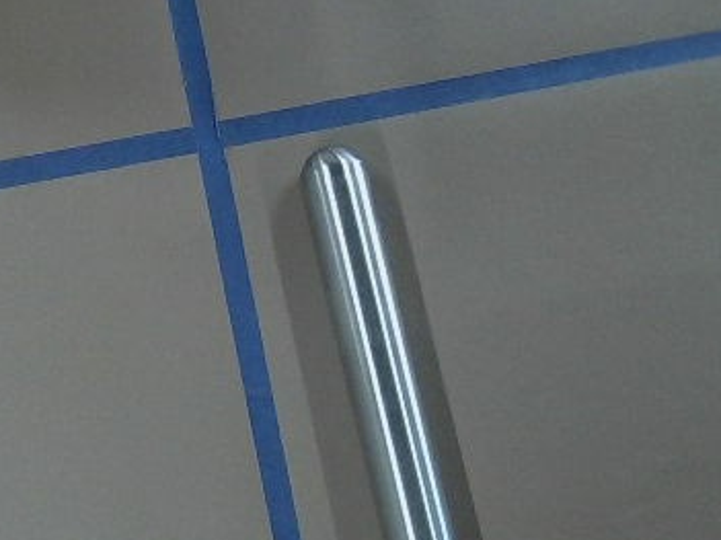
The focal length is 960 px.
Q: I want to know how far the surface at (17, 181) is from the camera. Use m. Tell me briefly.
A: Measured from the camera, the surface at (17, 181) is 0.330 m away.
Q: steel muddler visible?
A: Yes
